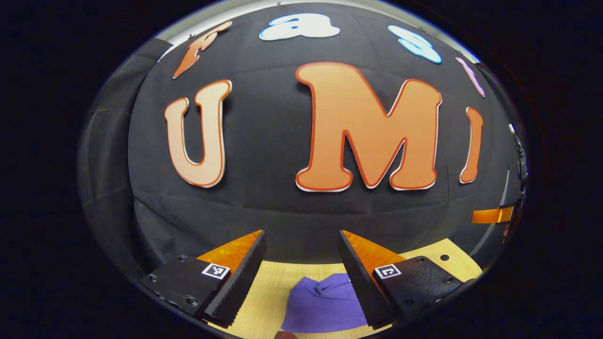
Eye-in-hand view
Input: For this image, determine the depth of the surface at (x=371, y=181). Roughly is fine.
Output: approximately 31 centimeters
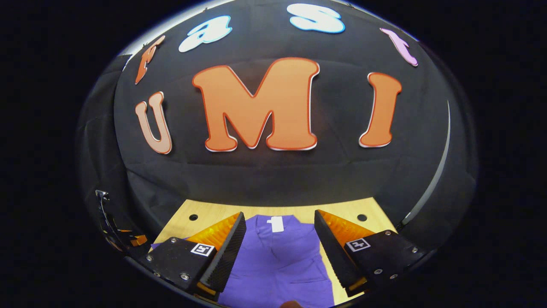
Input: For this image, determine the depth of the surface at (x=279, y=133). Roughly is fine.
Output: approximately 39 centimeters
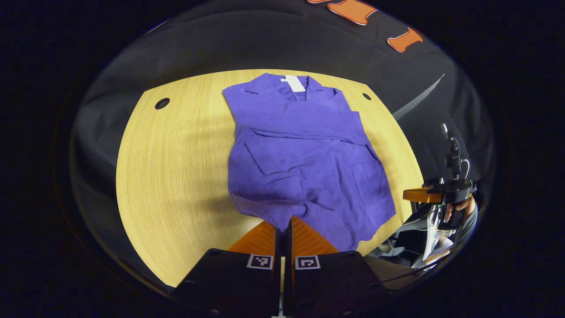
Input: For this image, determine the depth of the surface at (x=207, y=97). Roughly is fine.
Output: approximately 35 centimeters
